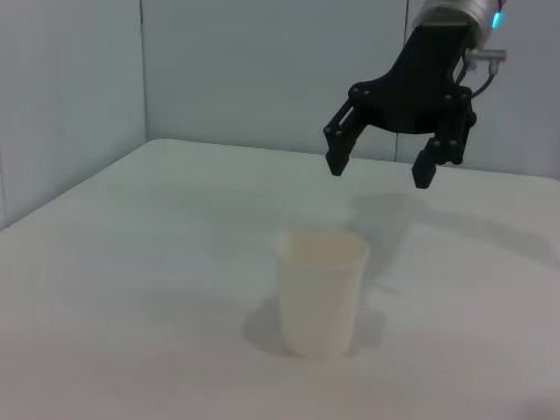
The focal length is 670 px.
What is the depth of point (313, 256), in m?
0.52
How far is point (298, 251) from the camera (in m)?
0.51
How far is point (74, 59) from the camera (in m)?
0.83
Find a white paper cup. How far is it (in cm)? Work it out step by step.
Position in the image: (315, 294)
Edge pixels: (322, 230), (322, 358)
Apparent size = 358 - 230 = 128 px
Physical size: about 9.5 cm
Depth = focal length * physical size / apparent size = 670 * 9.5 / 128 = 49.7 cm
